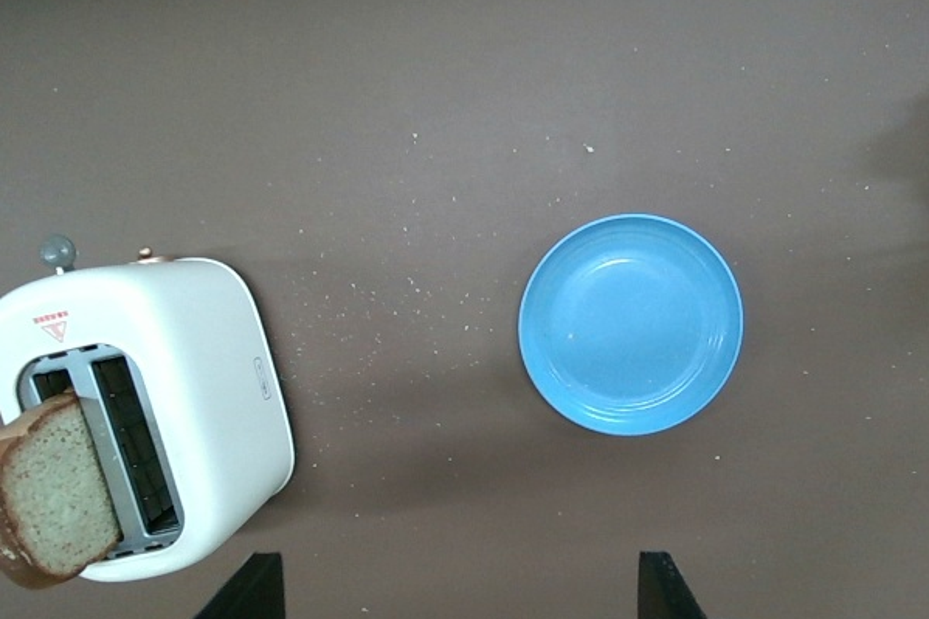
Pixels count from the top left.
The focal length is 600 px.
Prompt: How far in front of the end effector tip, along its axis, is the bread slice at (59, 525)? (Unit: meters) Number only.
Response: 0.203

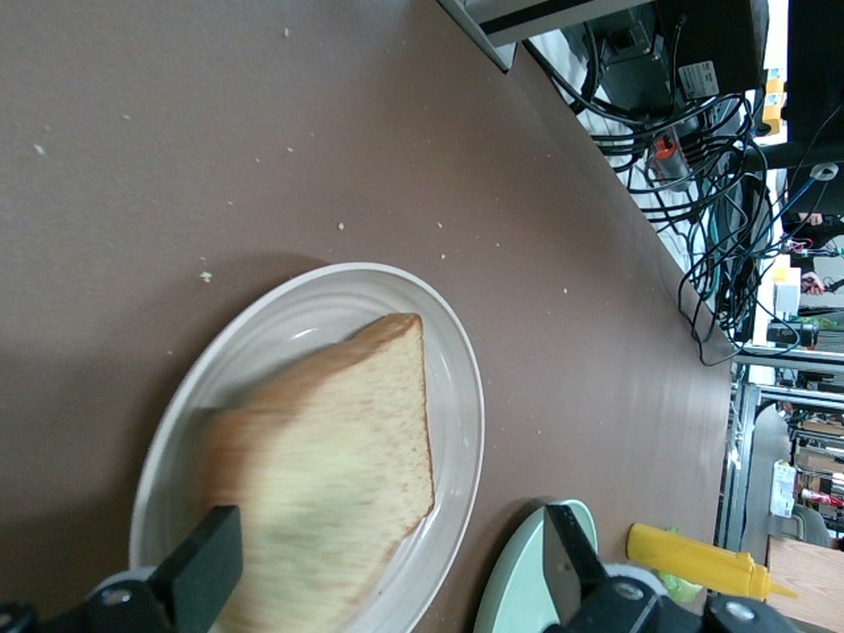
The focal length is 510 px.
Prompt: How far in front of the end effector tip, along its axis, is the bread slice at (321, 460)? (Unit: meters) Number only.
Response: 0.038

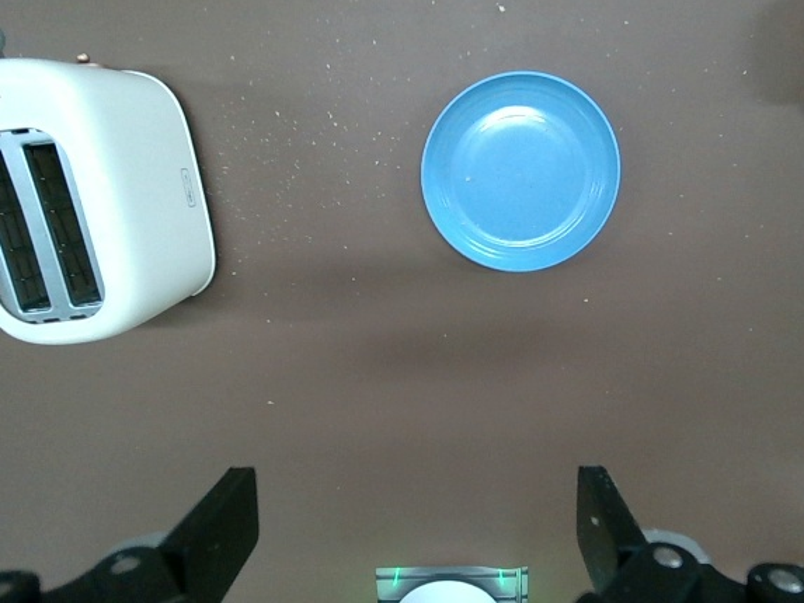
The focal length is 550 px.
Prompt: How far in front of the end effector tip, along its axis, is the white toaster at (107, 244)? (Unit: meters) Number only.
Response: 0.260

